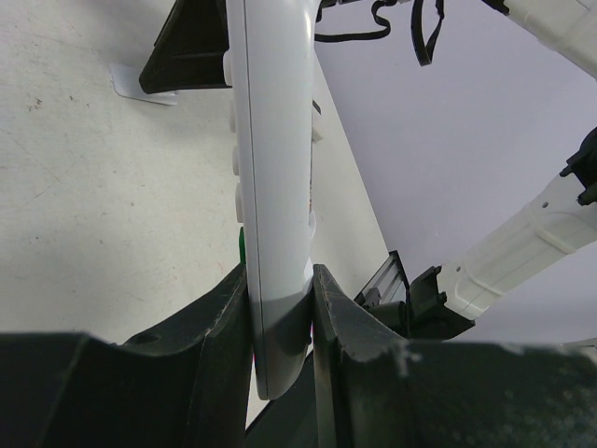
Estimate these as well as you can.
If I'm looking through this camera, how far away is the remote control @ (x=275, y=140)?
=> About 83 millimetres.
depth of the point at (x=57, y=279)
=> About 203 millimetres.
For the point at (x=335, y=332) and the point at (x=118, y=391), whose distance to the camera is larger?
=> The point at (x=335, y=332).
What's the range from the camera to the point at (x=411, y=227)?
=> About 790 millimetres.
